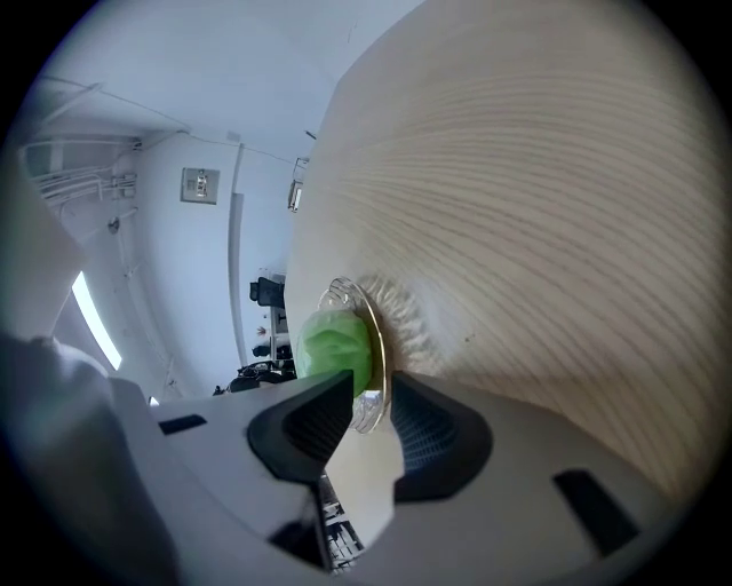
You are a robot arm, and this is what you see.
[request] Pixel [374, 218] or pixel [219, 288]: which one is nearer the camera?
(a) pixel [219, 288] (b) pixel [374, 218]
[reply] b
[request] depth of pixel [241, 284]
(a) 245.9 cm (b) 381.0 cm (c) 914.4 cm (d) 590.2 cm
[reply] a
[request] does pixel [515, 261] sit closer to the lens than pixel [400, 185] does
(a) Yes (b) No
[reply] a
